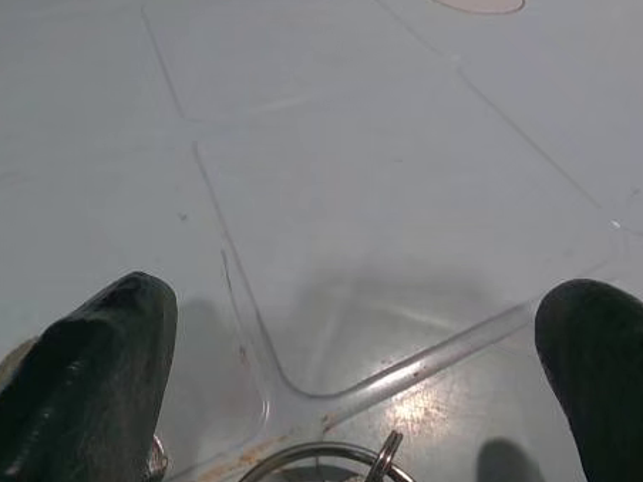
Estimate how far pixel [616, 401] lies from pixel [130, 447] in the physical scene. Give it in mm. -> roughly 67 mm
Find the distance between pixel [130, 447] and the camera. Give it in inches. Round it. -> roughly 3 in
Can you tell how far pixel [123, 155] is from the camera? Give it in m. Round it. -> roughly 0.18 m
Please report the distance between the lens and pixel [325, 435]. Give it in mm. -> roughly 117 mm
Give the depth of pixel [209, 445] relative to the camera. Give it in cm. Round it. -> roughly 11 cm
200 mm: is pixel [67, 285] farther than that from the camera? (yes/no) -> no
